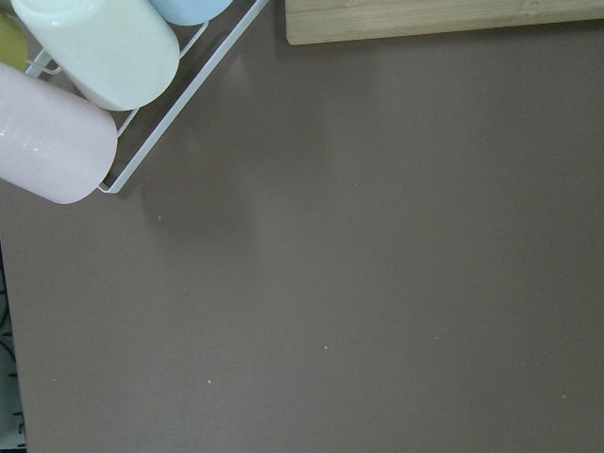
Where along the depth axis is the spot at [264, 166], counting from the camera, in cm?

37.4 centimetres

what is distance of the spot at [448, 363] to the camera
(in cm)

36.2 centimetres

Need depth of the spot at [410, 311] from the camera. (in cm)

36.4 centimetres

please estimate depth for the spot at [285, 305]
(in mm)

378 millimetres

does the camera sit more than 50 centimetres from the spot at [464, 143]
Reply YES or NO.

NO

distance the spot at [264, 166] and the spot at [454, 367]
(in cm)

23.0 centimetres

